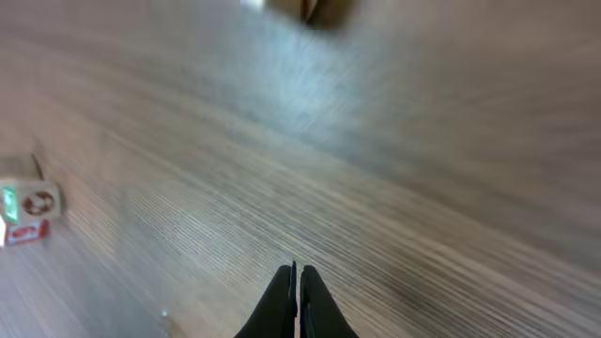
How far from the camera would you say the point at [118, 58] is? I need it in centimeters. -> about 20.5 centimeters
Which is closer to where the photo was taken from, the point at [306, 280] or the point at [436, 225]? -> the point at [306, 280]
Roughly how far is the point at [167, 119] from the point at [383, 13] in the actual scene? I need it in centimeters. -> about 13.4 centimeters
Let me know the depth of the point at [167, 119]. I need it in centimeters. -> about 18.3 centimeters
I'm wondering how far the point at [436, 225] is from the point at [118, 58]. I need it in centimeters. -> about 21.8 centimeters
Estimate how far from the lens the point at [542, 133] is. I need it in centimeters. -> about 9.1 centimeters
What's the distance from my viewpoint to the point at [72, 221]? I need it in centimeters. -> about 26.2 centimeters
